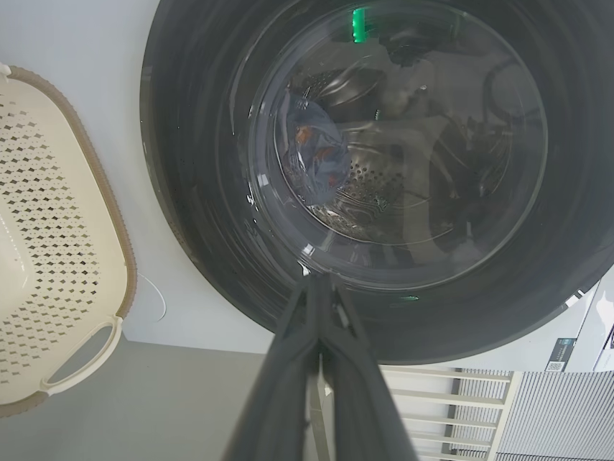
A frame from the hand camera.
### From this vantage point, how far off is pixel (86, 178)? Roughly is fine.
about 0.39 metres

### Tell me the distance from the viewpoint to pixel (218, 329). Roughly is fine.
about 0.51 metres

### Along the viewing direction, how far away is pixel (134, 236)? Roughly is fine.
about 0.45 metres

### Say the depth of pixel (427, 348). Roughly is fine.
about 0.38 metres

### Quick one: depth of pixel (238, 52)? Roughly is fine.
about 0.29 metres

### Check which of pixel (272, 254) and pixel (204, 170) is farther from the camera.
pixel (272, 254)

